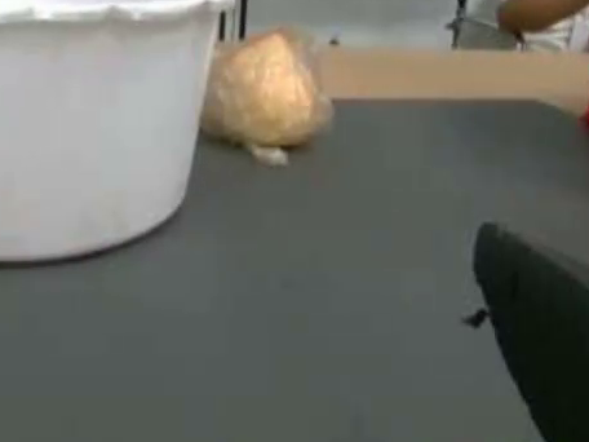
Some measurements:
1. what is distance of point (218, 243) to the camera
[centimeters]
~34.6 cm.
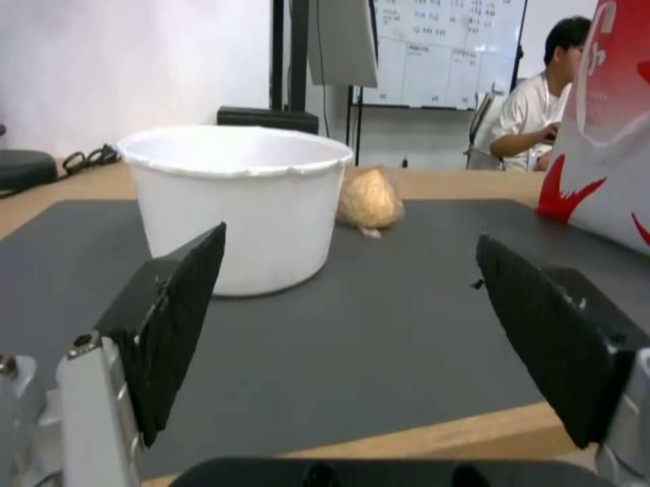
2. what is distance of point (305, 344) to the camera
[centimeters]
~26.6 cm.
